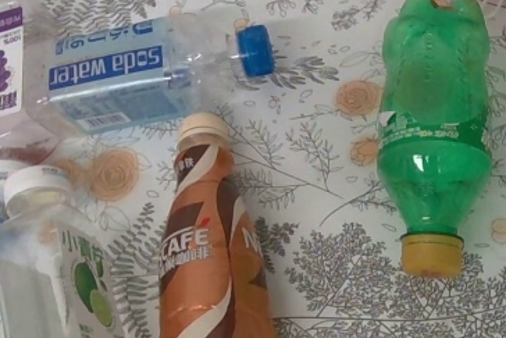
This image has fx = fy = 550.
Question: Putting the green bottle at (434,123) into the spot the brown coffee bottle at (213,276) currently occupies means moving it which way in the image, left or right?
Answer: left

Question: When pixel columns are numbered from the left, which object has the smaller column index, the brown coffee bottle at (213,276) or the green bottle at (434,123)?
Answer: the brown coffee bottle

